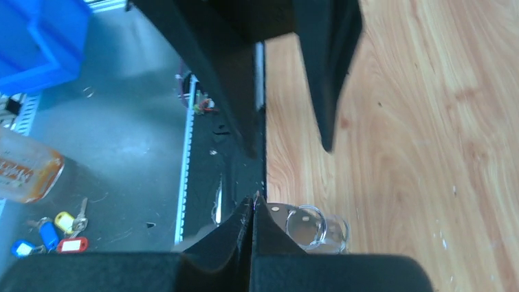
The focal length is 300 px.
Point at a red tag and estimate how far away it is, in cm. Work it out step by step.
Location: (69, 244)
Edges: (57, 245), (88, 244)
Apparent size = √((88 − 57)² + (245 − 244)²) = 31 px
Physical size ≈ 4.9 cm
Distance from the camera = focal length × physical size / apparent size = 300 × 4.9 / 31 = 47.4 cm
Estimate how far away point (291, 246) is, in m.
0.081
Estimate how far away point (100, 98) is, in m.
0.557
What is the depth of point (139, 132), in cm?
50.4
